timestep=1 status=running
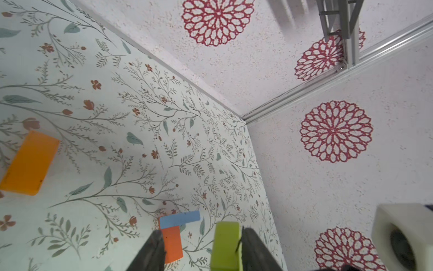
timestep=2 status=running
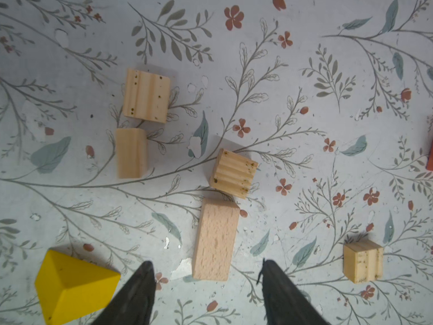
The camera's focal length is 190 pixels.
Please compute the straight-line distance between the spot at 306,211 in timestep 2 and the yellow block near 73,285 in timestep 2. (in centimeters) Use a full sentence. A straight line from the spot at 306,211 in timestep 2 to the yellow block near 73,285 in timestep 2 would be 19.1 centimeters long.
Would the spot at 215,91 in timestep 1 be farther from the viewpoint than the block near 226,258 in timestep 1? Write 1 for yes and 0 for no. 1
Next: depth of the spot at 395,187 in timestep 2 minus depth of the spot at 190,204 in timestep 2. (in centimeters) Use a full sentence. Along the depth axis, the spot at 395,187 in timestep 2 lies beyond the spot at 190,204 in timestep 2 by 3.5 centimeters.
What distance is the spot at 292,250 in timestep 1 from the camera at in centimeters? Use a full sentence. The estimated depth of the spot at 292,250 in timestep 1 from the camera is 66.5 centimeters.
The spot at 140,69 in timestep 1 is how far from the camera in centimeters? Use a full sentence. Relative to the camera, the spot at 140,69 in timestep 1 sits at a depth of 38.5 centimeters.
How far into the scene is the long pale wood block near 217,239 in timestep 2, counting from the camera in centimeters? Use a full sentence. The depth at the long pale wood block near 217,239 in timestep 2 is 15.0 centimeters.
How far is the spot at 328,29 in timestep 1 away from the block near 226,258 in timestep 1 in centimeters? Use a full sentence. A straight line from the spot at 328,29 in timestep 1 to the block near 226,258 in timestep 1 would be 49.0 centimeters long.
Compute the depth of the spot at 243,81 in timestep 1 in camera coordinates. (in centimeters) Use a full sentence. The distance from the camera to the spot at 243,81 in timestep 1 is 66.4 centimeters.
